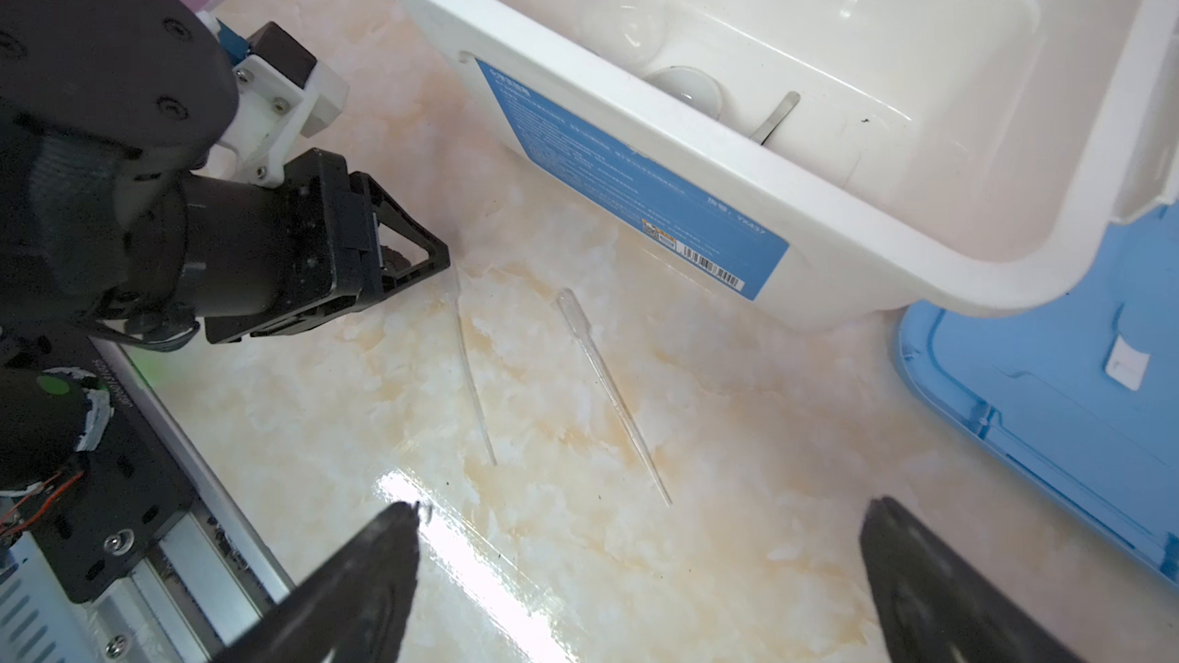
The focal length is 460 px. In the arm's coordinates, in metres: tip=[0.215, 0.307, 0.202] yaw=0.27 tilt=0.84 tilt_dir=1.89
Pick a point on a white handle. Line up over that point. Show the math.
White handle: at (1177, 138)
Spot straight below the gripper: (652, 479)
Offset right in the image: about 0.185 m
Offset up in the image: about 0.106 m
Image right, in the arm's axes = (cos(yaw), sin(yaw)) = (cos(0.27), sin(0.27)) = (0.964, 0.267)
Image up, in the arm's axes = (-sin(yaw), cos(yaw)) = (-0.267, 0.964)
Move = offset right * image right + offset up * image up = 0.185 * (0.964, 0.267) + 0.106 * (-0.267, 0.964) = (0.150, 0.152) m
New position = tip + move = (0.215, 0.307) + (0.150, 0.152) = (0.365, 0.459) m
Distance to move = sqrt(0.150^2 + 0.152^2) = 0.214 m
Lined up before the move (within 0.02 m)? 0.214 >= 0.02, so no
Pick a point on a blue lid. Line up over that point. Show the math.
Blue lid: at (1128, 391)
Spot straight below the gripper: (652, 479)
Offset right in the image: about 0.288 m
Offset up in the image: about 0.045 m
Image right, in the arm's axes = (cos(yaw), sin(yaw)) = (cos(0.27), sin(0.27)) = (0.964, 0.267)
Image up, in the arm's axes = (-sin(yaw), cos(yaw)) = (-0.267, 0.964)
Move = offset right * image right + offset up * image up = 0.288 * (0.964, 0.267) + 0.045 * (-0.267, 0.964) = (0.266, 0.120) m
New position = tip + move = (0.215, 0.307) + (0.266, 0.120) = (0.481, 0.427) m
Distance to move = sqrt(0.266^2 + 0.120^2) = 0.292 m
Lined up before the move (within 0.02 m)? 0.292 >= 0.02, so no
